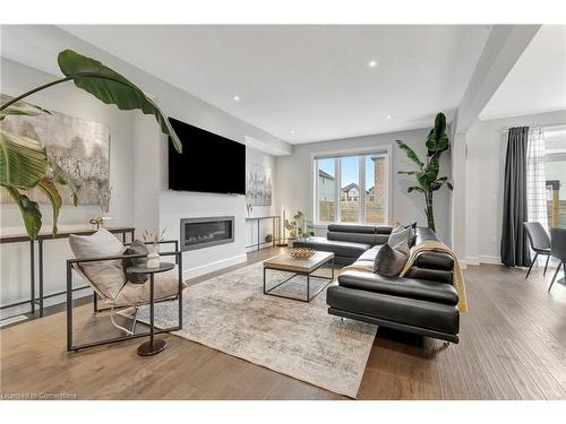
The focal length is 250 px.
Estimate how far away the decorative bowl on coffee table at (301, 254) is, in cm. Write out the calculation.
Opposite edges: (288, 252), (315, 252)
Actual span ≈ 35.5 cm
Span in the image = 315 - 288 = 27 px
Distance = focal length * actual span / span in the image = 250 * 35.5 / 27 = 328.7 cm
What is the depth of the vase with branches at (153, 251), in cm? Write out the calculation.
Opposite edges: (153, 228), (153, 268)
Actual span ≈ 33.5 cm
Span in the image = 268 - 228 = 40 px
Distance = focal length * actual span / span in the image = 250 * 33.5 / 40 = 209.4 cm
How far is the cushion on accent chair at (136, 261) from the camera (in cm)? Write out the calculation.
Opposite edges: (135, 239), (135, 284)
Actual span ≈ 39.4 cm
Span in the image = 284 - 239 = 45 px
Distance = focal length * actual span / span in the image = 250 * 39.4 / 45 = 218.9 cm
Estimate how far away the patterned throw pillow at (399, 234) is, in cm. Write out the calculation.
Opposite edges: (389, 235), (415, 235)
Actual span ≈ 30.8 cm
Span in the image = 415 - 389 = 26 px
Distance = focal length * actual span / span in the image = 250 * 30.8 / 26 = 296.2 cm
